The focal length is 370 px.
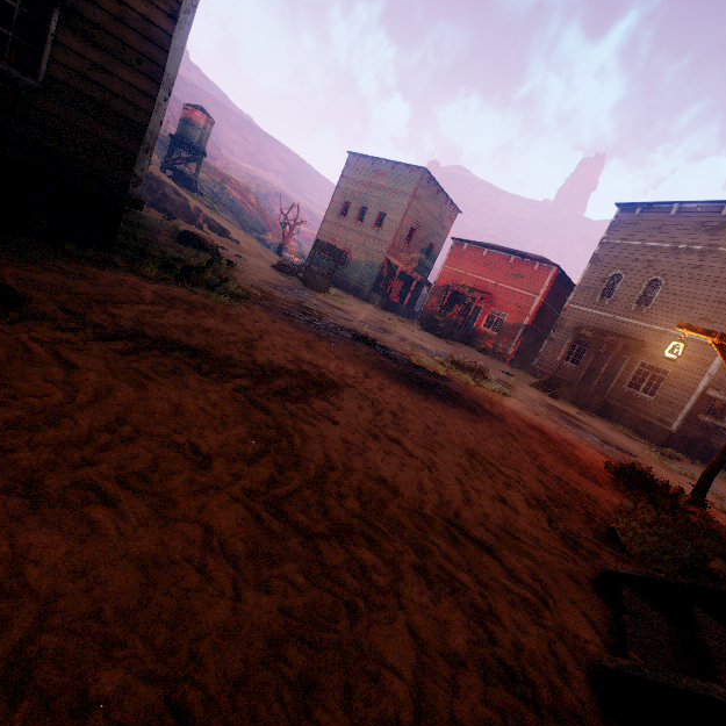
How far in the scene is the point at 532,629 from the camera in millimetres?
2009

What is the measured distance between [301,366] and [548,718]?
397 centimetres

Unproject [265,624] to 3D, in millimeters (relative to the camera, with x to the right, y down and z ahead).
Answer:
(-370, 989, 1416)

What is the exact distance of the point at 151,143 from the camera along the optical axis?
5607 millimetres

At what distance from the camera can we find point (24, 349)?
2486mm

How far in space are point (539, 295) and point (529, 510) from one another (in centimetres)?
2290

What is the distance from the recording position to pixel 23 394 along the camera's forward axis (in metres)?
2.06

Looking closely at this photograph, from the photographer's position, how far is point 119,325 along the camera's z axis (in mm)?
3552

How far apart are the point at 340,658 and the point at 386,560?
0.67 m

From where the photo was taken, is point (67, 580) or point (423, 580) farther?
point (423, 580)

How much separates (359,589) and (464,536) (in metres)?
1.17

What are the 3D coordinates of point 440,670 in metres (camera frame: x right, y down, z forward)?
(0.32, 1.27, 1.55)

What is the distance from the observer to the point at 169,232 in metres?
14.0

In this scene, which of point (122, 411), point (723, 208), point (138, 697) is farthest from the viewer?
point (723, 208)

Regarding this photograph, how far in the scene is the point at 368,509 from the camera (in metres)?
2.47

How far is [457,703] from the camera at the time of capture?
4.74 feet

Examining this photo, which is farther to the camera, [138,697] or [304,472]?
[304,472]

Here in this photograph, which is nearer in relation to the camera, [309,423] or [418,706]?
[418,706]

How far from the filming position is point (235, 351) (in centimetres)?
432

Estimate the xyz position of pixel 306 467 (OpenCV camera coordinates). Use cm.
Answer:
(-39, 71, 255)

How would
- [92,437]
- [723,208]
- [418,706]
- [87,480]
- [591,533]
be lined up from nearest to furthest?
[418,706] < [87,480] < [92,437] < [591,533] < [723,208]

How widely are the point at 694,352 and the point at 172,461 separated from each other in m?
21.1

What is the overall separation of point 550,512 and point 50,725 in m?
3.93
